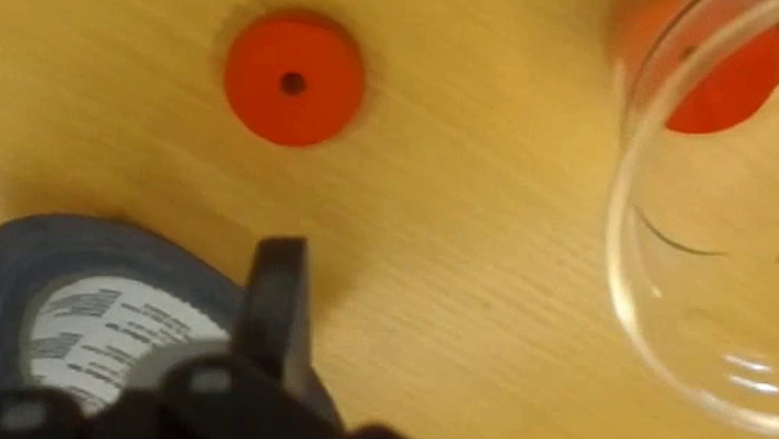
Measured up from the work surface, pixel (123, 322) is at 26 millimeters.
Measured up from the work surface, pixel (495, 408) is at 0 millimeters.
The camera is 264 millimeters above the work surface.
